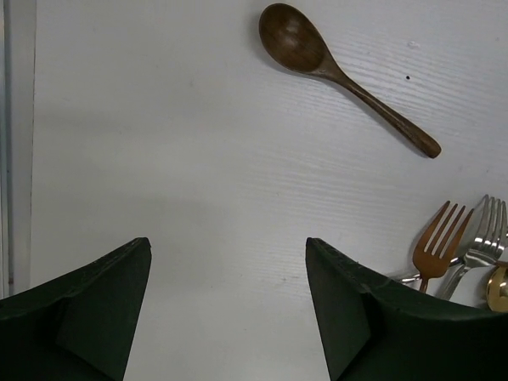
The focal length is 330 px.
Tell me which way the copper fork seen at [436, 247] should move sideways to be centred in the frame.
Left.
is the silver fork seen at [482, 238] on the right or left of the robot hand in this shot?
Right.
